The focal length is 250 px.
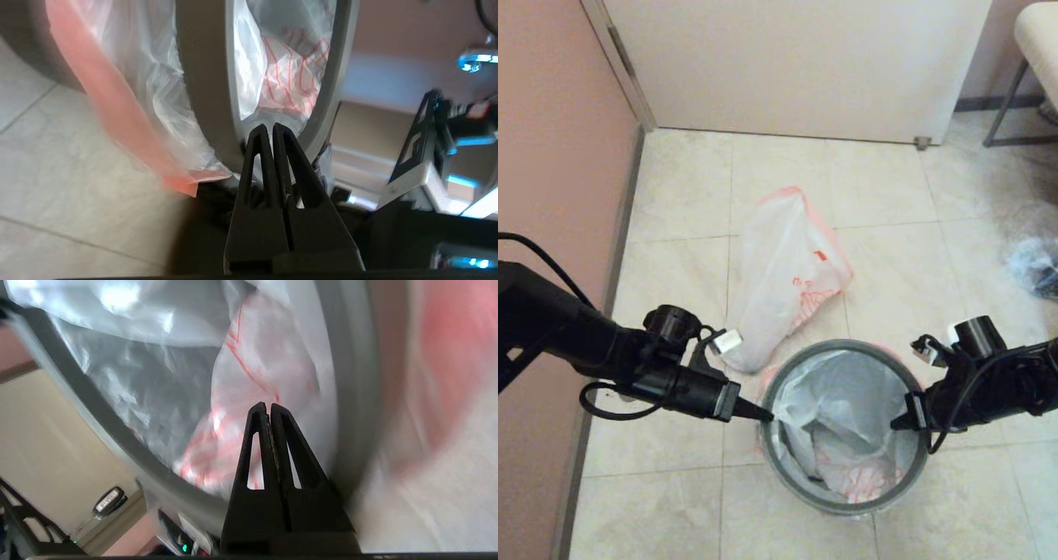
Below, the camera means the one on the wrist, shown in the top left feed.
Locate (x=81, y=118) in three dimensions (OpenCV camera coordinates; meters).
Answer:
(-0.222, -0.033, 0.333)

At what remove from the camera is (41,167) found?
0.306 meters

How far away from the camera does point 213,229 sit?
1.738ft

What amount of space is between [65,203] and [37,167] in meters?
0.067

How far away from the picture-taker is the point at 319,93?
27.3cm

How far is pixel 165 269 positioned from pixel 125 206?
0.223 m

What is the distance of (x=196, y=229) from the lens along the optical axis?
1.837 ft

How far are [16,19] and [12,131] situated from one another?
116 millimetres

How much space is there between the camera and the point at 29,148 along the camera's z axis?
0.951ft

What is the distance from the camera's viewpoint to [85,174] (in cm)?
35.6

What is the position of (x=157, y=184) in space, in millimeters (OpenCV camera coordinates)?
(-174, 81, 481)

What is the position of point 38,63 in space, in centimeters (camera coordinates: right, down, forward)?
(-23.2, -8.8, 27.5)

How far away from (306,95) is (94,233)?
0.381 metres

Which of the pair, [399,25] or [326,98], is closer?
[326,98]

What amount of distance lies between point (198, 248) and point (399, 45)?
1.133 metres

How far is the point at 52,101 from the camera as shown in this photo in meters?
0.297

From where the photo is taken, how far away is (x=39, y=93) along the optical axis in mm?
284

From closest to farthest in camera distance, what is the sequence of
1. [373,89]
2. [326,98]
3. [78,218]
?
[326,98] < [78,218] < [373,89]

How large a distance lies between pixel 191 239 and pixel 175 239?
0.135ft

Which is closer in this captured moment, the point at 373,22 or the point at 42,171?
the point at 42,171

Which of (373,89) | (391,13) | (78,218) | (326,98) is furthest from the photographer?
(373,89)

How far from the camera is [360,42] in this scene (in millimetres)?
1144

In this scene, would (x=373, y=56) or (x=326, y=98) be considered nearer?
(x=326, y=98)
